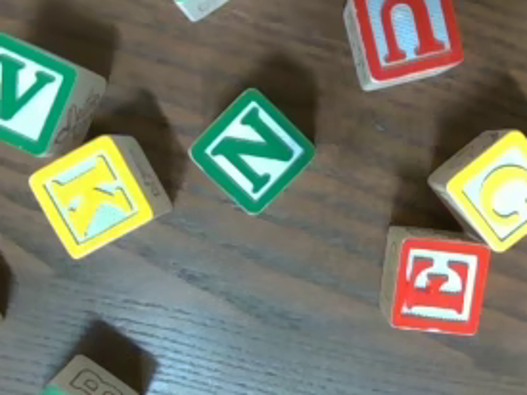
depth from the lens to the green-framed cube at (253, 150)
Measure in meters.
0.194 m
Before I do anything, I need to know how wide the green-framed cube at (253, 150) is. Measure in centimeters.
3.0 cm
